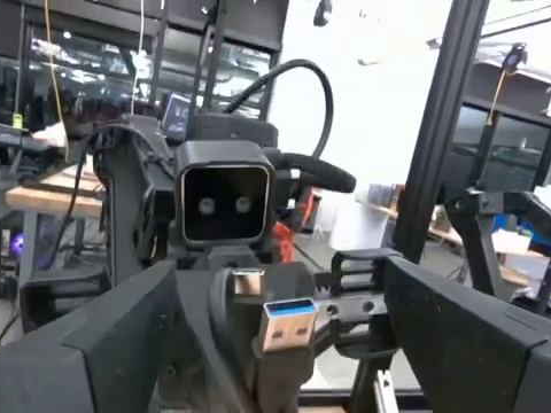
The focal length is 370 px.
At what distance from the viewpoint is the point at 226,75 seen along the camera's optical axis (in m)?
4.466

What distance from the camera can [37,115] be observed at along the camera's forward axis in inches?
137.55

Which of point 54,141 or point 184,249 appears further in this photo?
point 54,141

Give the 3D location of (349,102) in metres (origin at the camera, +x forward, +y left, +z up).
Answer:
(4.055, -0.779, 1.108)

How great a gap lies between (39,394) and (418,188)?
1.683ft

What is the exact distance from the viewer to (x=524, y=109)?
16.714 ft

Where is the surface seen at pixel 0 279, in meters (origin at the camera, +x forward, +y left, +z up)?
(1.933, 1.536, -0.408)

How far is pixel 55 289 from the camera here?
0.174 meters

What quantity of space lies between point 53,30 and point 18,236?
2.610 metres

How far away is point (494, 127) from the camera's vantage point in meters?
5.154

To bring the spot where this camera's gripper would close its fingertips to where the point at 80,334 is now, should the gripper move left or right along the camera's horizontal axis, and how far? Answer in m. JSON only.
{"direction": "left", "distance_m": 0.034}

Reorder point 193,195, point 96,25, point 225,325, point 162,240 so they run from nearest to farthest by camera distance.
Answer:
point 225,325 < point 193,195 < point 162,240 < point 96,25

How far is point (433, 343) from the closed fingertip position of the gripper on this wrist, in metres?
0.044

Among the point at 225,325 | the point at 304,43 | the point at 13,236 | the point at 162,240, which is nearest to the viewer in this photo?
the point at 225,325

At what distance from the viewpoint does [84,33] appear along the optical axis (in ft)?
11.783

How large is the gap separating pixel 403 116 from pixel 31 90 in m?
3.735

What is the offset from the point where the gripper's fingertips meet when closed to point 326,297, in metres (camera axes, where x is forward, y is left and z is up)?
(0.090, -0.026, -0.028)

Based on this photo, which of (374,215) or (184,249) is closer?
(184,249)

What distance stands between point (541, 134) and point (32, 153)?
5.955m

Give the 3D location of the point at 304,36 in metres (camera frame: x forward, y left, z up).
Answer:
(4.158, -0.315, 1.885)

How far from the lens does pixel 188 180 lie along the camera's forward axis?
0.576 ft

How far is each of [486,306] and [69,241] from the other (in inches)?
106.50

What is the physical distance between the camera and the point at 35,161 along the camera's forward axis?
327.5cm

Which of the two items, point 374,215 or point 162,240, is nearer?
point 162,240

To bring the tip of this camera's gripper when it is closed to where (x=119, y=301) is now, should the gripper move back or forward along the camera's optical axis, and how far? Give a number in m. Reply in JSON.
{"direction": "back", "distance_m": 0.035}

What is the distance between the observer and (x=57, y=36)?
11.590 ft

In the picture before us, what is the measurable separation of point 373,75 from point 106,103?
2.815m
